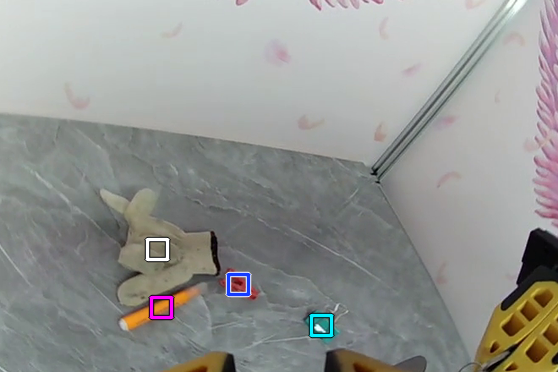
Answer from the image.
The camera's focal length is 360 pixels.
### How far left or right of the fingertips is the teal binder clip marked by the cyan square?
The left-right offset of the teal binder clip marked by the cyan square with respect to the end effector is 5.5 centimetres to the right.

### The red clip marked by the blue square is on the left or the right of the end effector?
To center on the red clip marked by the blue square, the arm must translate left.

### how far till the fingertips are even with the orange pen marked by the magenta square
Ignoring sideways offset, the orange pen marked by the magenta square is ahead of the fingertips along the gripper's pointing direction by 22.8 centimetres.

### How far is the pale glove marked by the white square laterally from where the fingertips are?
For the fingers to line up with the pale glove marked by the white square, the hand should shift 16.3 centimetres to the left.

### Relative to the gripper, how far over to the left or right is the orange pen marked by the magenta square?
The side-to-side move that centers the gripper on the orange pen marked by the magenta square is 15.1 centimetres to the left.

